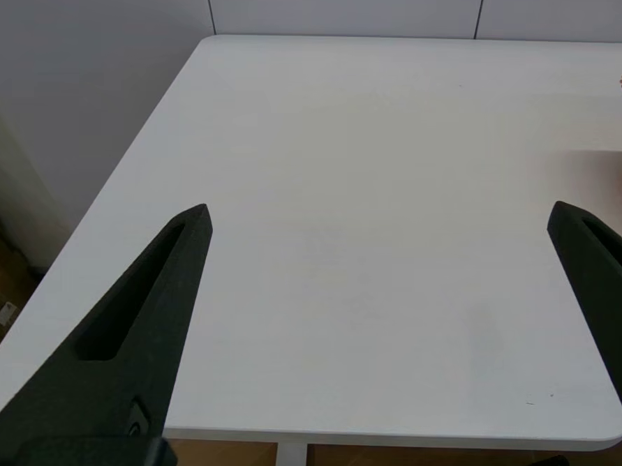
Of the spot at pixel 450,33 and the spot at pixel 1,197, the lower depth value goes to the spot at pixel 450,33.
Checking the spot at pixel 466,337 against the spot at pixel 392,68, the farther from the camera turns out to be the spot at pixel 392,68.
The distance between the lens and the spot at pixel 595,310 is 96mm.
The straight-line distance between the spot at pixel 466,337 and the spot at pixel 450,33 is 526mm.
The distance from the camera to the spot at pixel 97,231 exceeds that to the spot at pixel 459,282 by 55mm.
